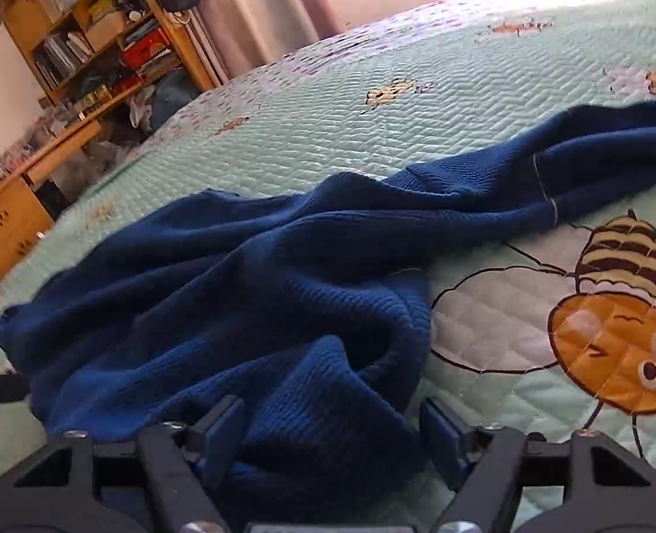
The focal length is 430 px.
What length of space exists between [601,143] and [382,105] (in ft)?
1.137

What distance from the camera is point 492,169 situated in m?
0.235

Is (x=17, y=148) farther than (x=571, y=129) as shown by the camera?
Yes

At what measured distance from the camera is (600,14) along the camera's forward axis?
55.6 cm

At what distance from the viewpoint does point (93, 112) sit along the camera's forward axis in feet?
6.274

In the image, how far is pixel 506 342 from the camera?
17.7 centimetres

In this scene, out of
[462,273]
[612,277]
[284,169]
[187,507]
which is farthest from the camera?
[284,169]

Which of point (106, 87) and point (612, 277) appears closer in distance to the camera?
point (612, 277)

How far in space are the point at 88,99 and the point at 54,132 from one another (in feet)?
0.869

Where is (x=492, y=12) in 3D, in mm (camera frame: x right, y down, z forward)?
(399, -638, 901)

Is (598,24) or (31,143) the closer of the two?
(598,24)

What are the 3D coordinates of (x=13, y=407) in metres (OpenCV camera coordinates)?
(-0.316, 0.133, 0.339)

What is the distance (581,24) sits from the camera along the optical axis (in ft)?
1.763

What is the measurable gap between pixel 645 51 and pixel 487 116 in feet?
0.839

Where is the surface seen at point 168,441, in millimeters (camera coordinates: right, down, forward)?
(-34, 37, 84)

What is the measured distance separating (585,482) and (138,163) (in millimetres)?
1149

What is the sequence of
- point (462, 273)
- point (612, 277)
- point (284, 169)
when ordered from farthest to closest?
point (284, 169) > point (462, 273) > point (612, 277)

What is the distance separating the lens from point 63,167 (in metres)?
2.123

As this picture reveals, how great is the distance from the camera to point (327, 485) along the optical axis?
123 millimetres

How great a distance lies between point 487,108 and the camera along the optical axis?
0.394 meters

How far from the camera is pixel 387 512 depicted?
5.07 inches

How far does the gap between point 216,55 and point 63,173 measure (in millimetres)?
1098

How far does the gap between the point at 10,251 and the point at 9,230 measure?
0.085 metres
